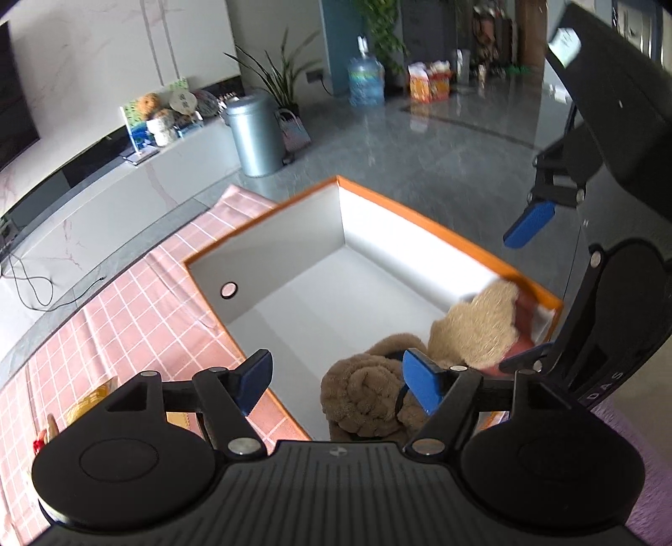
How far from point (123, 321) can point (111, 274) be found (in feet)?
3.343

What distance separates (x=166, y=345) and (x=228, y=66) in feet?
5.677

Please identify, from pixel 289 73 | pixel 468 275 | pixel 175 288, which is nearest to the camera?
pixel 468 275

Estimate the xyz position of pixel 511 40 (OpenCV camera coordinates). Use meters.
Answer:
(2.730, -3.760, 3.246)

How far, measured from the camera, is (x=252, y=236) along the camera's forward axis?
319 millimetres

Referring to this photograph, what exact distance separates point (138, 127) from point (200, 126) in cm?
33.5

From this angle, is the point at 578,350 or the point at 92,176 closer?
the point at 578,350

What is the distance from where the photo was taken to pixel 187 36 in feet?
3.698

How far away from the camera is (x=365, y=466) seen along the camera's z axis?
0.177 ft

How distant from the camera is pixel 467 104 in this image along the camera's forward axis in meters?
2.124

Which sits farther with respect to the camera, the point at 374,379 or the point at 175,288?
the point at 175,288

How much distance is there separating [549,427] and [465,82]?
3.523 meters

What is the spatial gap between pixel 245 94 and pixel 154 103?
59.8 cm

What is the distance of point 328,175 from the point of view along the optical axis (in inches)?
55.95

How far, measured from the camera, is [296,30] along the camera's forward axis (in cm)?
156.5

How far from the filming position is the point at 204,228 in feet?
1.654

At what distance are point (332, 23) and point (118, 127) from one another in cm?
162.0

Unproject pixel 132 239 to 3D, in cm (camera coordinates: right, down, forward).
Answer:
(-98.8, -20.0, 127.0)

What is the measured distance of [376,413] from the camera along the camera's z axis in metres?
0.225

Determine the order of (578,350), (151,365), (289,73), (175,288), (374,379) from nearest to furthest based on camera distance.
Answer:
1. (578,350)
2. (374,379)
3. (151,365)
4. (175,288)
5. (289,73)

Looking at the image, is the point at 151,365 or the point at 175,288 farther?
the point at 175,288

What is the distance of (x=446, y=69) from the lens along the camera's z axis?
209.0cm

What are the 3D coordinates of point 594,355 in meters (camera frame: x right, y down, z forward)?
(0.113, 0.033, 0.101)
